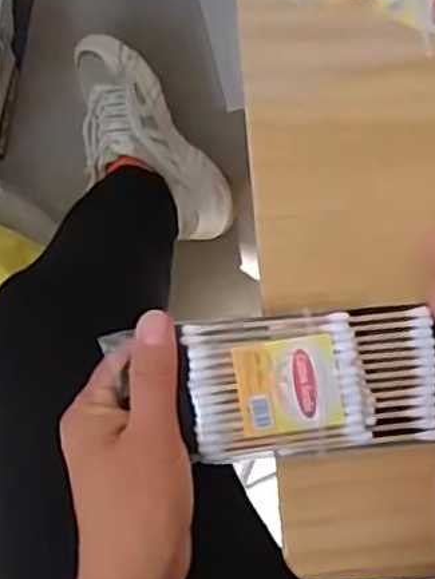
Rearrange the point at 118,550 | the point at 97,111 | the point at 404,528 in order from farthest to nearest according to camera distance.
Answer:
the point at 97,111, the point at 404,528, the point at 118,550

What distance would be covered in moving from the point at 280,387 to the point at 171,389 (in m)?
0.046

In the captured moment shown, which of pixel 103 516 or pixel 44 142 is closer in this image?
pixel 103 516

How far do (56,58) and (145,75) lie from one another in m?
0.172

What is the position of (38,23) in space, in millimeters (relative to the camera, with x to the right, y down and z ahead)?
(-221, -328, 923)

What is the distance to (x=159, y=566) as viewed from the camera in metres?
0.298

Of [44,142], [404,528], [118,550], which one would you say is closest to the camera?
[118,550]

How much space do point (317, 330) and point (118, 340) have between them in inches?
3.44

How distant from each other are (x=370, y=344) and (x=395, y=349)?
1.1 cm

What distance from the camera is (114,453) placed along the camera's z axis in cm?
30.7

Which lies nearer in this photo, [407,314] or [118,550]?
[118,550]

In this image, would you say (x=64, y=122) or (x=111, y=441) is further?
(x=64, y=122)

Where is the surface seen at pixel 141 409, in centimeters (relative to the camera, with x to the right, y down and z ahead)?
(-3.2, 5.0, 31.3)

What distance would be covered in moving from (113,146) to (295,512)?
1.732ft

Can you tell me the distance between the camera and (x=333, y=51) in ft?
1.133

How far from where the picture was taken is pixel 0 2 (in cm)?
81.7

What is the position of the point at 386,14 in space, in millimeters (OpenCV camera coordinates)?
(78, -128, 357)

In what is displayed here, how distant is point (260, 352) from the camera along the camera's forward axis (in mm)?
323

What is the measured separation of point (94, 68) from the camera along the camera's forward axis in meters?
0.841

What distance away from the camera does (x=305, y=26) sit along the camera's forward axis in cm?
35.4

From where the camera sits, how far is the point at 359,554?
0.332 metres

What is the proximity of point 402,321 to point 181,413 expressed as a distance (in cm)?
10.5

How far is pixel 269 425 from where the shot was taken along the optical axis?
0.322m
